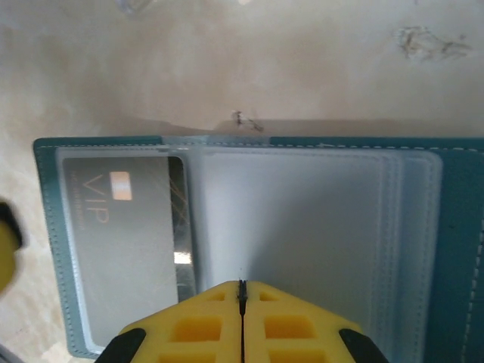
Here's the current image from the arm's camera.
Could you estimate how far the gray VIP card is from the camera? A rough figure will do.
0.12 m
